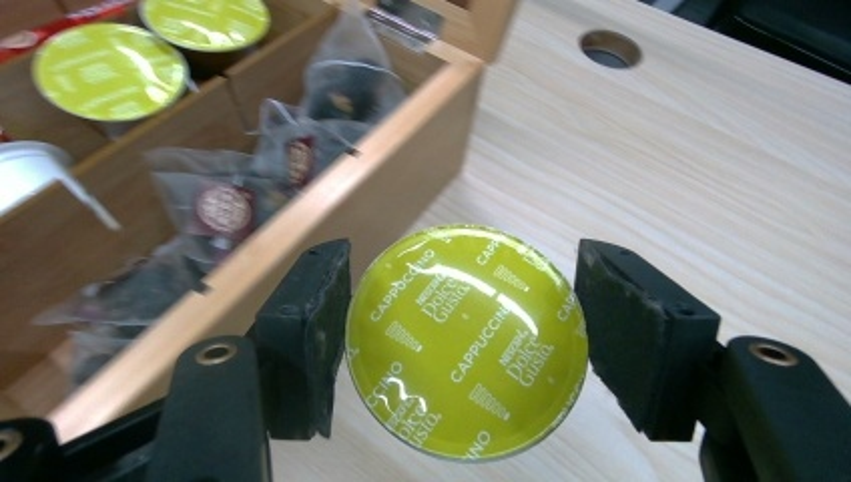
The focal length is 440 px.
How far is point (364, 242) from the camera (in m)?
0.191
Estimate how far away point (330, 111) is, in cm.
19.2
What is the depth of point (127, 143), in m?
0.159
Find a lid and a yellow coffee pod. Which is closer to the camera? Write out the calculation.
Lid: pixel (207, 25), depth ≈ 20.0 cm
Yellow coffee pod: pixel (468, 340), depth ≈ 7.9 cm
Comparison: 7.9 < 20.0
Closer to the camera: yellow coffee pod
